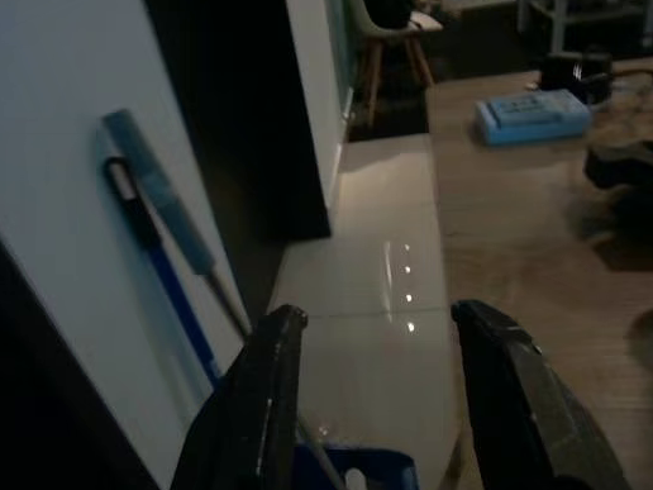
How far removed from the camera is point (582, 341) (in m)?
0.238

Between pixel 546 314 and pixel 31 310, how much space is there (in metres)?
0.374

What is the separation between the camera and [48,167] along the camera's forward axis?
1.447 ft

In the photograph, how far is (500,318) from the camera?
94 millimetres

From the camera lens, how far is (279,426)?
0.078 meters

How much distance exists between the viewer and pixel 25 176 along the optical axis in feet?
1.362

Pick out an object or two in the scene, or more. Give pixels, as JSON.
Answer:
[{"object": "pale tiled floor", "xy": [376, 319]}]

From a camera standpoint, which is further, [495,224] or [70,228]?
[70,228]

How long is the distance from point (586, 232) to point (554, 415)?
27.7 centimetres

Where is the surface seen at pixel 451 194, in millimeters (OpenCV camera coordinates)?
(94, -38, 388)

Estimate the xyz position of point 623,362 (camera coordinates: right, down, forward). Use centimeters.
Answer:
(13.1, 5.2, 22.3)

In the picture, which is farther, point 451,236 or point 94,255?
point 94,255

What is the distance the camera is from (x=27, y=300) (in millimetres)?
406

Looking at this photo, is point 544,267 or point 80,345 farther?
point 80,345

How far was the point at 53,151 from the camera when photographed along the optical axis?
450 mm

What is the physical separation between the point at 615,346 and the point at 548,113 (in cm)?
27.1

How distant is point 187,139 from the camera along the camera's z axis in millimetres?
721

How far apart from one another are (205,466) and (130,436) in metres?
0.515
